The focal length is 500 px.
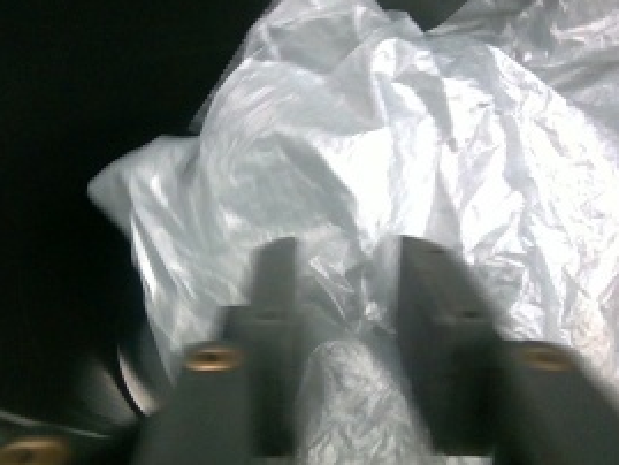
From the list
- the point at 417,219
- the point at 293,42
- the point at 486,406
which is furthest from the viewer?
the point at 293,42

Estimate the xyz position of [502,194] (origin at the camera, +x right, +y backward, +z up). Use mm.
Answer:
(48, -124, 9)

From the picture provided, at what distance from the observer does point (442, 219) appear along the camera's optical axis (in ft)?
0.383

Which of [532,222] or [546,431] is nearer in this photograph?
[546,431]

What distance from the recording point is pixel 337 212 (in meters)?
0.114

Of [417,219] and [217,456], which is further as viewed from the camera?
[417,219]

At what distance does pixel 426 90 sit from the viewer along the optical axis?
0.443 ft

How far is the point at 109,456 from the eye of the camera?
60 mm

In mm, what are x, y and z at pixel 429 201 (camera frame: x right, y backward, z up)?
(28, -118, 7)

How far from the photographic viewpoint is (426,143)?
0.125m

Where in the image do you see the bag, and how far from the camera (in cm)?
[523,189], 12.6 cm

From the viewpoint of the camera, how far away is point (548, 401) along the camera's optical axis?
0.061m

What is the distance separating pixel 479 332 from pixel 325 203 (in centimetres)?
5.2

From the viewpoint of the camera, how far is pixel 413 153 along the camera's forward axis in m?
0.123

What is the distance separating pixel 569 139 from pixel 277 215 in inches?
3.27

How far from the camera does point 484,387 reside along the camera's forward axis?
0.076 metres

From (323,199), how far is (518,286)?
0.049 m

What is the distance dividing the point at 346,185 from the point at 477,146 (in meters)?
0.040
